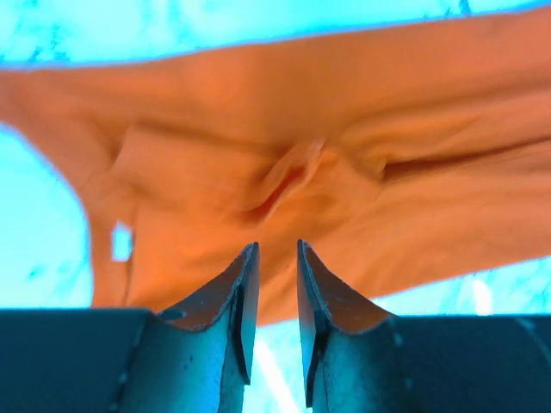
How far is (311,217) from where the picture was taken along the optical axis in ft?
0.824

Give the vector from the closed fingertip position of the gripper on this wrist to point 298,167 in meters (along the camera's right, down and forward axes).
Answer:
(0.014, -0.047, 0.086)

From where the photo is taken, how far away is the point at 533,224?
0.938ft

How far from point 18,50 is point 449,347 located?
26.3 centimetres

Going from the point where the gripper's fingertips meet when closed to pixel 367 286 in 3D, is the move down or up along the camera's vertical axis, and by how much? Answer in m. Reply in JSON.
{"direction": "down", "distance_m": 0.047}

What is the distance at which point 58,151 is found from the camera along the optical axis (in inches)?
8.69

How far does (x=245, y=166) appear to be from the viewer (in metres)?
0.238

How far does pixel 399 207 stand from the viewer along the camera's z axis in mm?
263

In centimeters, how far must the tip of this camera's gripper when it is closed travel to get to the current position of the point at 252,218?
10.3

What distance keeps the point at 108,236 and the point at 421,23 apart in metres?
0.262

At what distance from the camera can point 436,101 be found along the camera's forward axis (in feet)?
0.782

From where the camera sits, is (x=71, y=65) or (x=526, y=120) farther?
(x=526, y=120)

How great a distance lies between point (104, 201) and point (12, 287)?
10.0 cm

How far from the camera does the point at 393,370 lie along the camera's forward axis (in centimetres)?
4.2

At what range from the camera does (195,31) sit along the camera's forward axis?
0.207 m

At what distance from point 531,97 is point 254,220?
0.225 m

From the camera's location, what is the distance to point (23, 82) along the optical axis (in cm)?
20.5

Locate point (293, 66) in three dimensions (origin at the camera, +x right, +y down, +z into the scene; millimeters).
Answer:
(8, -92, 218)

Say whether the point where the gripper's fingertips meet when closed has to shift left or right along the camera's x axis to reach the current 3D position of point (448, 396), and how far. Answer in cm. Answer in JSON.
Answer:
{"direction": "right", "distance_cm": 1.7}

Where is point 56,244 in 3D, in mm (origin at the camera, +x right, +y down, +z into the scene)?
(-162, 27, 242)

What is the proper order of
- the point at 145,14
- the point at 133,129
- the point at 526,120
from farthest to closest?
the point at 526,120 > the point at 133,129 > the point at 145,14

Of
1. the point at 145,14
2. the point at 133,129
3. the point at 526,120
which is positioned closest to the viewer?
the point at 145,14

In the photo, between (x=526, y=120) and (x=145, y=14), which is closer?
(x=145, y=14)

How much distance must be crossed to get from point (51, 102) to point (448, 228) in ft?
0.989

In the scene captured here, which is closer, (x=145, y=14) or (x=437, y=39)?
(x=145, y=14)

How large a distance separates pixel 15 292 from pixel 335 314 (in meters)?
0.277

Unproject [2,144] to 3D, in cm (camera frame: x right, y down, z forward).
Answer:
(-17.9, -4.1, 21.5)
